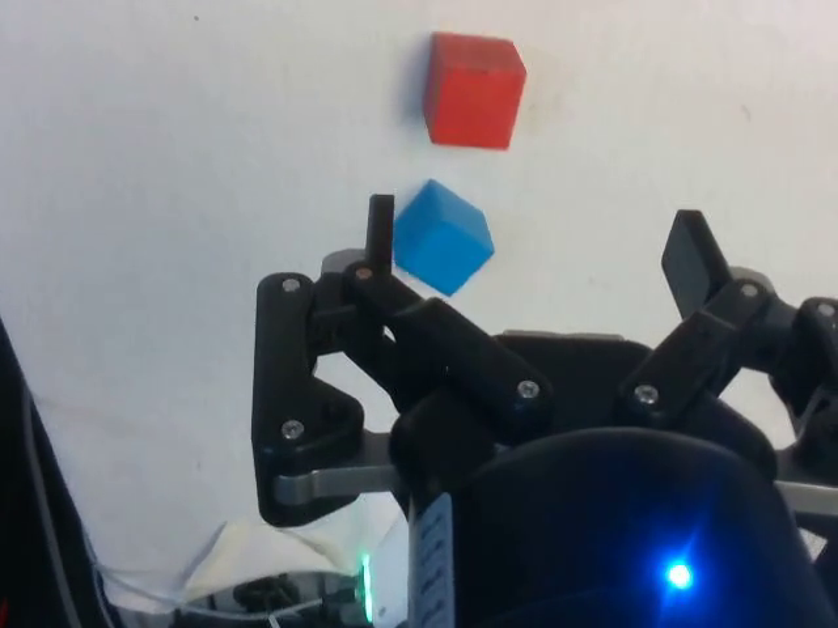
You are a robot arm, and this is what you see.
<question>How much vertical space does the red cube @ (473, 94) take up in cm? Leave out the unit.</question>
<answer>5.2</answer>
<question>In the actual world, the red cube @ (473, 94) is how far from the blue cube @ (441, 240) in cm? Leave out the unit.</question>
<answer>10.2</answer>
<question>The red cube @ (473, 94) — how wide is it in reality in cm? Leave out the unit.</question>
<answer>5.8</answer>
